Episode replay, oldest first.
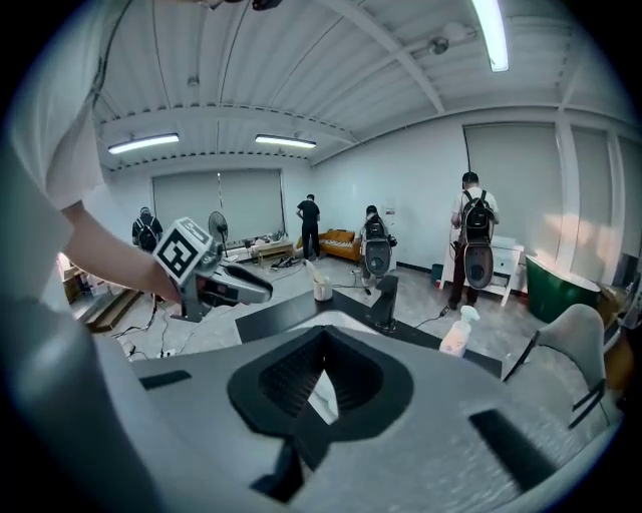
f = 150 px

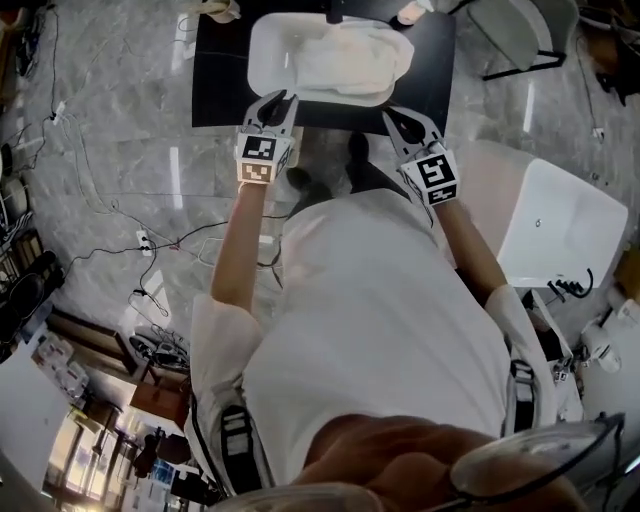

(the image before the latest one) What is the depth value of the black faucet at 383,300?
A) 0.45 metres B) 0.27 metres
A
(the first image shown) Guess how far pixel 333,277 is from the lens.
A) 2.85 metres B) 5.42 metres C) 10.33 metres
A
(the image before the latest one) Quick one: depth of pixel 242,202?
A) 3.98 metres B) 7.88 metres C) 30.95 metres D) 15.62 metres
A
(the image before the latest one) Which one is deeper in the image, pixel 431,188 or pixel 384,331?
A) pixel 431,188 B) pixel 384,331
A
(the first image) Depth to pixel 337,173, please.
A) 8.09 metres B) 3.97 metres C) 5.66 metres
B
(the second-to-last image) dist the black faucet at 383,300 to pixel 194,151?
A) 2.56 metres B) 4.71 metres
B
